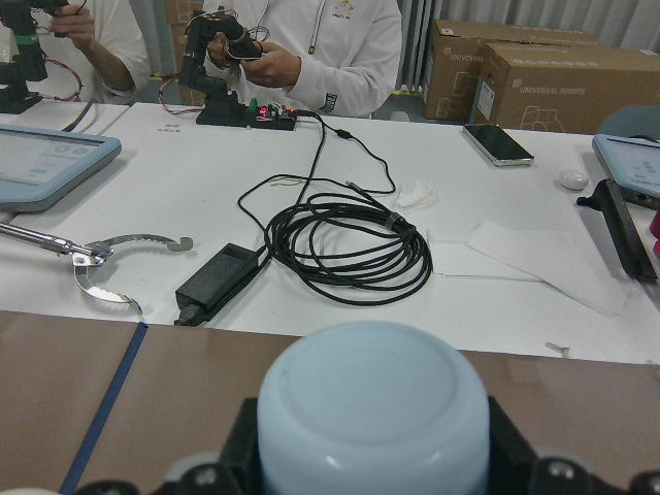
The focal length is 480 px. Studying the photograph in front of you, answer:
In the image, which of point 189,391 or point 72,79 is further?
point 72,79

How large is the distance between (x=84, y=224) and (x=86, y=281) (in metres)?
0.142

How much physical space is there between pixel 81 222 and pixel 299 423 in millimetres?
676

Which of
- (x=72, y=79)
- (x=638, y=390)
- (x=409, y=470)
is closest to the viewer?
(x=409, y=470)

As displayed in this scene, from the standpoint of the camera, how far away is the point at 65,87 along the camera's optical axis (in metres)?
1.068

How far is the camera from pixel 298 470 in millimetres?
110

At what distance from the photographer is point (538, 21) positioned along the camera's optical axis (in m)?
2.904

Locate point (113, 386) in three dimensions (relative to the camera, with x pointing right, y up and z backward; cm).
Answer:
(-18.1, -11.5, -38.7)

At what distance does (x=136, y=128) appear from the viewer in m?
0.934

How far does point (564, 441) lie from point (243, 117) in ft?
2.678

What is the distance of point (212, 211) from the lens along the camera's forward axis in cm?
72.2

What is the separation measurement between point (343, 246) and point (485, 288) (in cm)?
19.6

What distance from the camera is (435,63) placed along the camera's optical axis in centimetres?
266.2

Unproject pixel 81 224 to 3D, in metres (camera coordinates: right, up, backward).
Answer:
(-0.362, 0.029, -0.679)

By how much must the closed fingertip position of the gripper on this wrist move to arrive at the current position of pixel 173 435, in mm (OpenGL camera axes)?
(-132, -83, -197)

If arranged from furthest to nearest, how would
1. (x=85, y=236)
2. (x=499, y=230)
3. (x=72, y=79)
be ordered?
1. (x=72, y=79)
2. (x=499, y=230)
3. (x=85, y=236)

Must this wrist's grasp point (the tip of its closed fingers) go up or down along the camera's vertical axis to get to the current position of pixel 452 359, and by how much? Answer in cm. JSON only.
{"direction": "up", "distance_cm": 2.8}

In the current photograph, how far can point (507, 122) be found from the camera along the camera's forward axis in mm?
2386

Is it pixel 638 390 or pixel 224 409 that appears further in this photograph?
pixel 638 390

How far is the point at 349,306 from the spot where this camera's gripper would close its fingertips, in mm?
421

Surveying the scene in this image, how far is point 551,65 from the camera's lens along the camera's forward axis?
225.4cm

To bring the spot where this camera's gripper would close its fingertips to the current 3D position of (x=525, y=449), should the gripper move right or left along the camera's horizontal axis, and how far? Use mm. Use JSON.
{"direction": "right", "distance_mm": 37}

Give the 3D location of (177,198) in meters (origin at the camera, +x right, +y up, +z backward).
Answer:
(-0.247, 0.072, -0.745)

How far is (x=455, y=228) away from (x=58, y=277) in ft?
1.784

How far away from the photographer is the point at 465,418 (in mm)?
117

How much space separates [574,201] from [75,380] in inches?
29.72

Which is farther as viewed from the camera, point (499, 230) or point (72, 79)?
point (72, 79)
